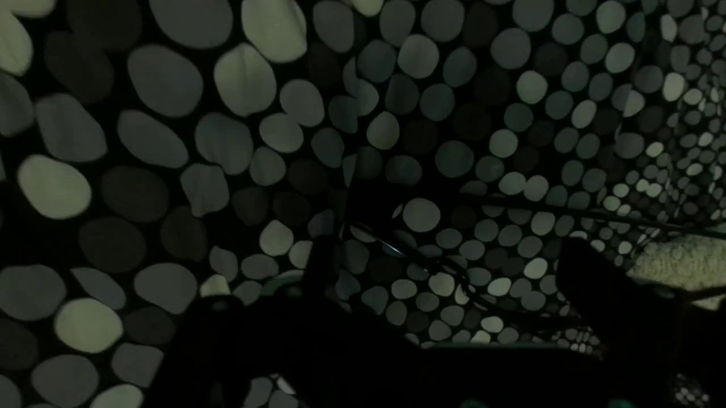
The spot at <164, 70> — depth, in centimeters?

Around 24.5 cm.

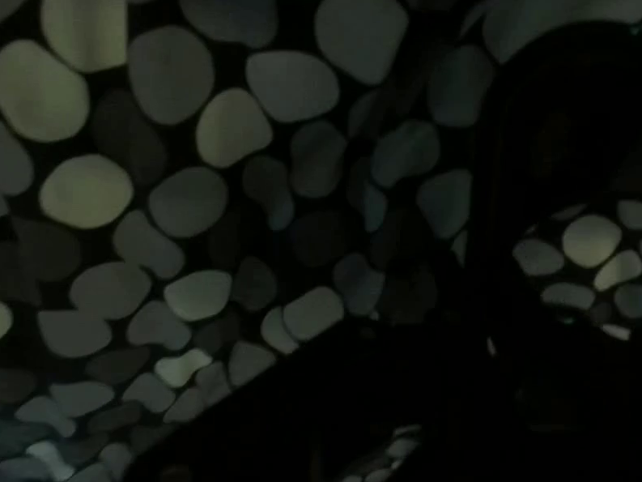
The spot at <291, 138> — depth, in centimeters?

Around 20.1 cm.

